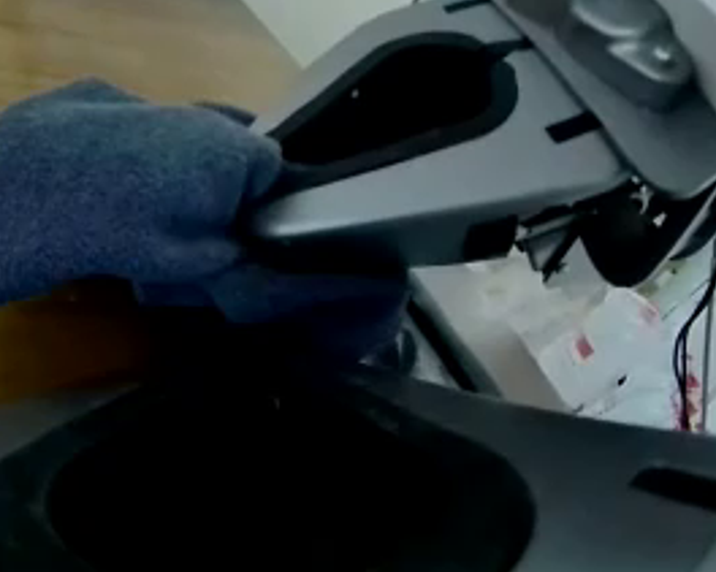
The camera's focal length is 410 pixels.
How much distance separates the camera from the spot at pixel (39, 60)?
0.141 m

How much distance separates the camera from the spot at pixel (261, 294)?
0.106 m

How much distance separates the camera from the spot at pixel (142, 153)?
0.076 m

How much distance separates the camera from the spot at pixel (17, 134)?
0.063 m

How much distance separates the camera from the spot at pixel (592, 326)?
1.446 m

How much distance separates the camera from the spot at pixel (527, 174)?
0.097 m

